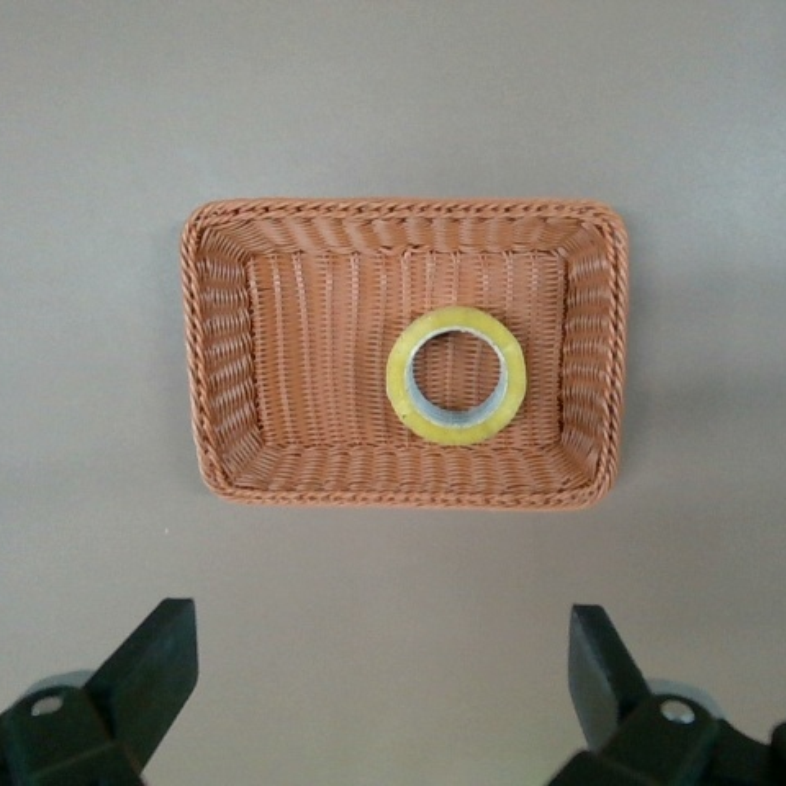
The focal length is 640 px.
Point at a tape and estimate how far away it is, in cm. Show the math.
Position in the image: (446, 426)
Edges: (387, 375), (526, 375)
Apparent size = 526 − 387 = 139 px
Actual size ≈ 11.1 cm
Distance from the camera = focal length × actual size / apparent size = 640 × 11.1 / 139 = 51.1 cm
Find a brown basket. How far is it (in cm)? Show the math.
Position in the image: (300, 290)
Edges: (189, 348), (622, 356)
Apparent size = √((622 − 189)² + (356 − 348)²) = 433 px
Actual size ≈ 34.1 cm
Distance from the camera = focal length × actual size / apparent size = 640 × 34.1 / 433 = 50.4 cm
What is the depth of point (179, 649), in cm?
14.1
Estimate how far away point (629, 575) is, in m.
0.594
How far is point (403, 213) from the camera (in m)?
0.478
